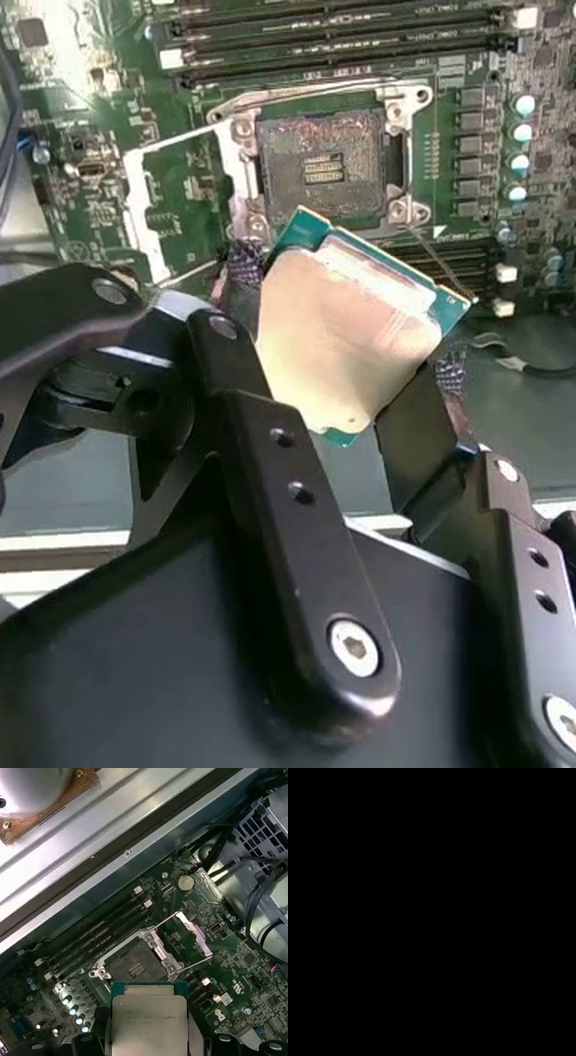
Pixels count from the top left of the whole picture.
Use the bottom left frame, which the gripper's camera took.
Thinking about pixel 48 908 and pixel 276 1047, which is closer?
pixel 276 1047

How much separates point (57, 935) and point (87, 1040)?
241 mm

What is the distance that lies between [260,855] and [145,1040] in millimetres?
273

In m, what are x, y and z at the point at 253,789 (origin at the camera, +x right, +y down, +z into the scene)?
(0.117, -0.131, 0.291)

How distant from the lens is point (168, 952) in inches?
13.01

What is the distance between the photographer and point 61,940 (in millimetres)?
333

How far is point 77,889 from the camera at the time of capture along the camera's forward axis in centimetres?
18.9

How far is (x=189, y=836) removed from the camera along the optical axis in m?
0.318

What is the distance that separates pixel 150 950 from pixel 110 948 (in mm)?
49

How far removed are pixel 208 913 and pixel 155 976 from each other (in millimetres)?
102

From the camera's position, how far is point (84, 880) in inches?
7.45

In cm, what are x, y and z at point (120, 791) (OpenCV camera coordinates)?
(-3.2, -16.5, 36.9)

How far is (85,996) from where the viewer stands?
326mm

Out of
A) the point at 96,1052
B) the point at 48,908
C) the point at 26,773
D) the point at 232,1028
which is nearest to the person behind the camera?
the point at 96,1052

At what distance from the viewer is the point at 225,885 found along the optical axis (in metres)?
0.359

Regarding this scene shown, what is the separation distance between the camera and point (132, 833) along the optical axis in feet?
0.627

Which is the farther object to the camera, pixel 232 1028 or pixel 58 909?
pixel 232 1028
